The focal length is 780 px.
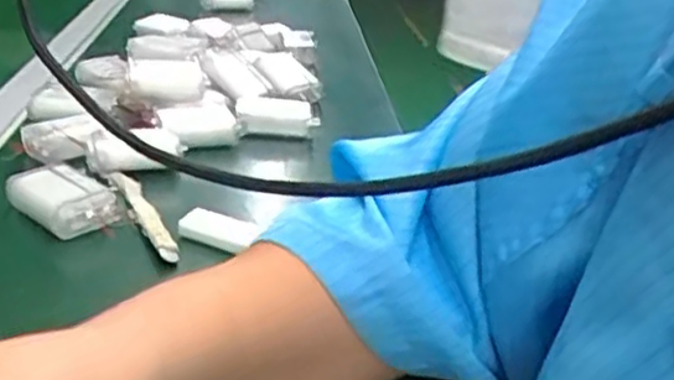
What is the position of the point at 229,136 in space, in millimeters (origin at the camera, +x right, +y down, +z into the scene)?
(-82, -41, 594)

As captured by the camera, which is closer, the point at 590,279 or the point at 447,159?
the point at 590,279

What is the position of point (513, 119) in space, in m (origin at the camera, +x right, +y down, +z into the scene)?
(0.062, -0.025, 0.275)

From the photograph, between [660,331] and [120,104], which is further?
[120,104]

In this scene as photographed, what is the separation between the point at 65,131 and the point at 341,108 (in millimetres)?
541

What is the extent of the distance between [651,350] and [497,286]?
0.080 meters

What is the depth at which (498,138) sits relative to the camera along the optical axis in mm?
280

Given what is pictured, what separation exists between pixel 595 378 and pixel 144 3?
39.83 inches

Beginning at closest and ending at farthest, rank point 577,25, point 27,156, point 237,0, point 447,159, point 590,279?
point 590,279
point 577,25
point 447,159
point 27,156
point 237,0

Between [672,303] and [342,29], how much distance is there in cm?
86.4

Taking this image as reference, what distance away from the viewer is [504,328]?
0.971 ft

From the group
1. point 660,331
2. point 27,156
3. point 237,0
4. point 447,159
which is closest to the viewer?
point 660,331

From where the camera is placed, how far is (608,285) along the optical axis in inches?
8.95

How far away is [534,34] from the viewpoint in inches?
11.59

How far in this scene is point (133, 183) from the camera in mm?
505

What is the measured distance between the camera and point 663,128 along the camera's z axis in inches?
8.45

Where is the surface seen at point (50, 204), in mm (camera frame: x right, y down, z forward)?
(-161, 8, 438)

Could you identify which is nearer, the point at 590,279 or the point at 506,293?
the point at 590,279

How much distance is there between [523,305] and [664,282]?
75mm

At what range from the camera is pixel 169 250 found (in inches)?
16.88

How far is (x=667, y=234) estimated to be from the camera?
21.5 centimetres

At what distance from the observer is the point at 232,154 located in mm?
588

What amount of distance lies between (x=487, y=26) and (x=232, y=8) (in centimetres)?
48.6
